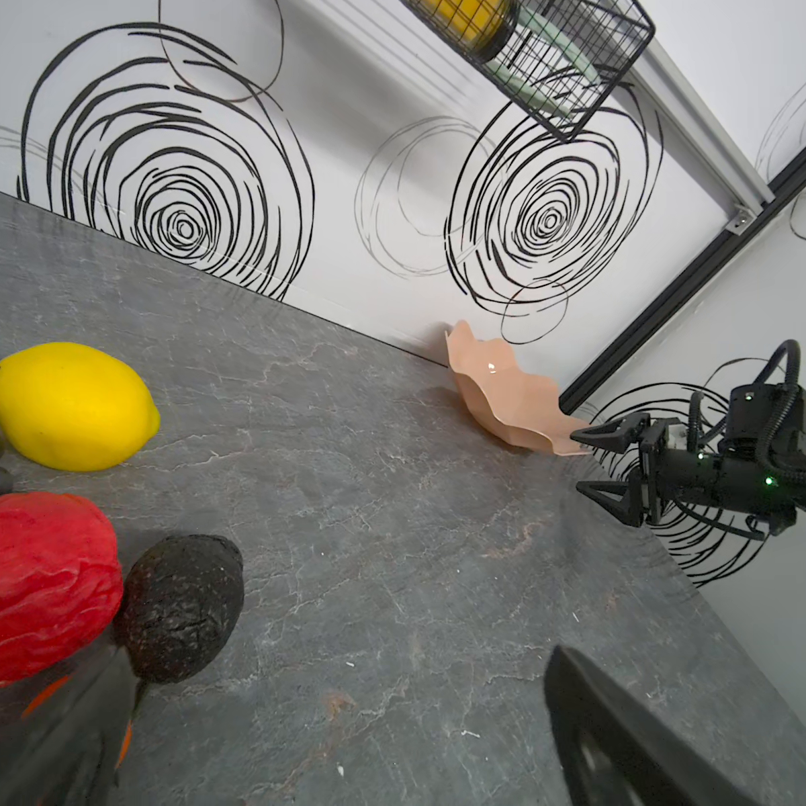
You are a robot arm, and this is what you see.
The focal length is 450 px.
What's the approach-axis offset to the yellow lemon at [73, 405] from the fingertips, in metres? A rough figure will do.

0.16 metres from the fingertips.

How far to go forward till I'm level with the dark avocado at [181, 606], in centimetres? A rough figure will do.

8 centimetres ahead.

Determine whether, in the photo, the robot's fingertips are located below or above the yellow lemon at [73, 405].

In the photo, the robot's fingertips are below the yellow lemon at [73, 405].

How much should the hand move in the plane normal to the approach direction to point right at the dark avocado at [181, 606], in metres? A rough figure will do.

Go 0.07 metres to the left and 0.07 metres down.

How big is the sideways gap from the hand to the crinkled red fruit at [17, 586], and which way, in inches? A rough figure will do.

Close to 5 inches to the left.

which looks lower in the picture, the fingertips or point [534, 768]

In the picture, point [534, 768] appears lower than the fingertips.

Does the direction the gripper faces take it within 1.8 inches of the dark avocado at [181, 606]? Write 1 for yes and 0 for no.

0

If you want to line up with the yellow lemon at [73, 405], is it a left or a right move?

Left.

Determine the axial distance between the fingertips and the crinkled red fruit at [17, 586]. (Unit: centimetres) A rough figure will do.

Roughly 6 centimetres.

